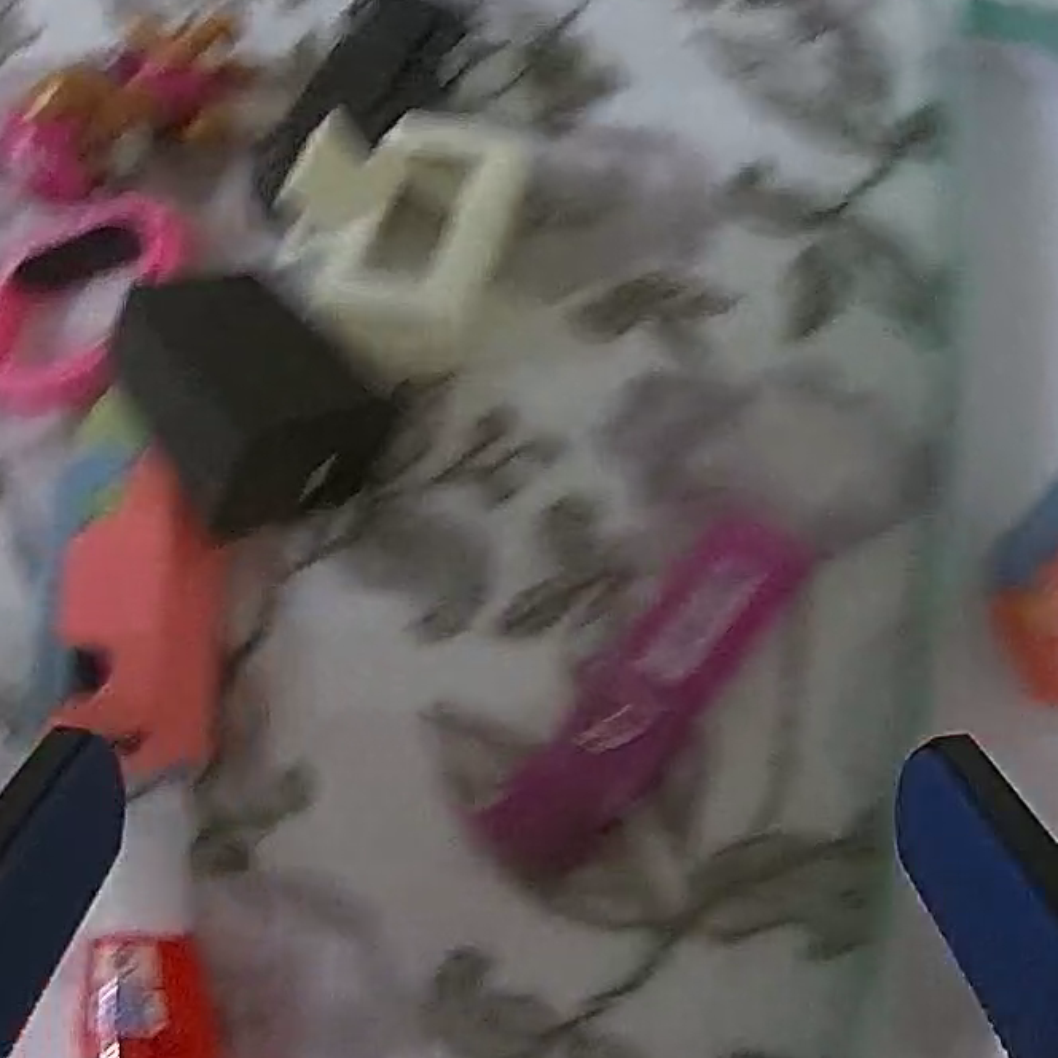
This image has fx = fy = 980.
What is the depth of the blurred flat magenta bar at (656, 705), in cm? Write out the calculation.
Real size ≈ 2.4 cm
Endpoints: (594, 659), (695, 734)
Apparent size = √((695 − 594)² + (734 − 659)²) = 126 px
Distance = focal length × real size / apparent size = 980 × 2.4 / 126 = 18.7 cm
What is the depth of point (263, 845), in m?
0.18
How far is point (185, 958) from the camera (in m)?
0.16
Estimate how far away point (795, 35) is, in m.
0.26
